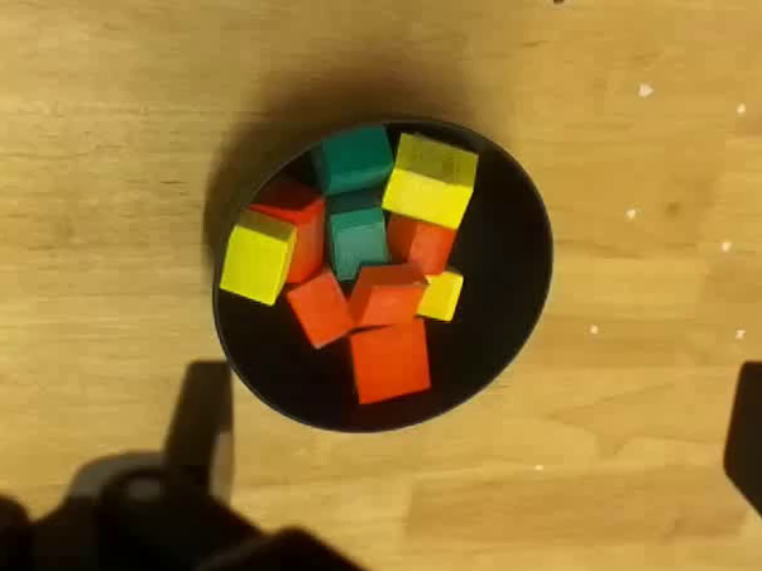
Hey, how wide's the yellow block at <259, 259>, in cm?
Close to 3.1 centimetres.
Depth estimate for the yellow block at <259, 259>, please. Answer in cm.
45.3 centimetres.
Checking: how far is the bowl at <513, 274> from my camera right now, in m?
0.500 metres.
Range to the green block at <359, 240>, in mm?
Approximately 481 millimetres.
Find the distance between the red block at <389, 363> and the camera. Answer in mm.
Around 512 millimetres.
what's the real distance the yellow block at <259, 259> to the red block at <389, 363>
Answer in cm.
Around 10.4 centimetres, point to point.
